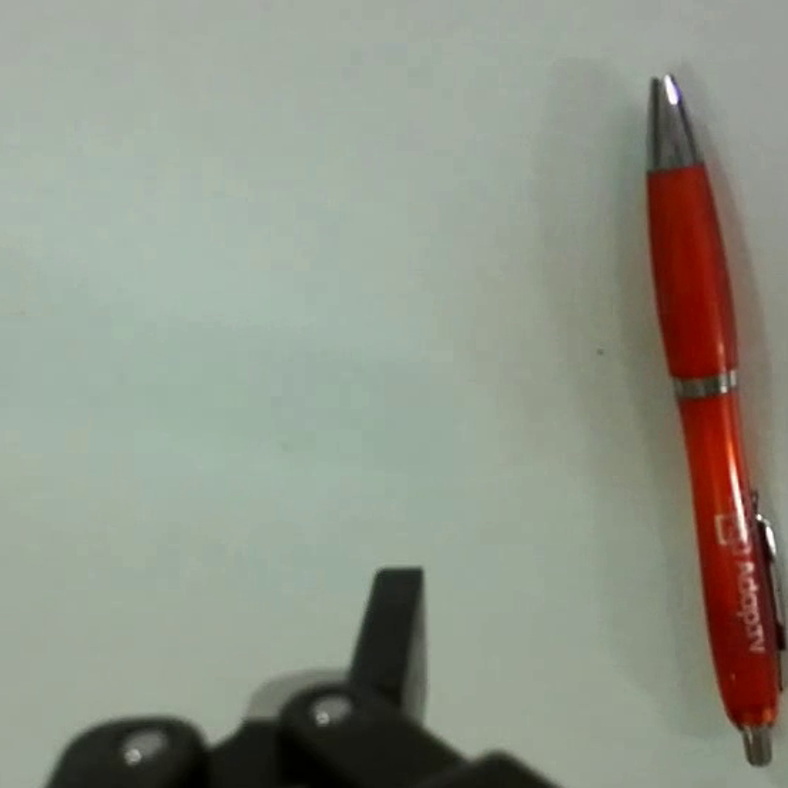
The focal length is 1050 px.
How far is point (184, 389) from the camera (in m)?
0.216
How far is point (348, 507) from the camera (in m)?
0.222
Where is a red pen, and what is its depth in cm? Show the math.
Position in the image: (735, 539)
Edge pixels: (662, 77), (769, 760)
Apparent size = √((769 - 662)² + (760 - 77)²) = 691 px
Physical size ≈ 14.1 cm
Depth = focal length × physical size / apparent size = 1050 × 14.1 / 691 = 21.4 cm
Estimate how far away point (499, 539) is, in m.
0.222
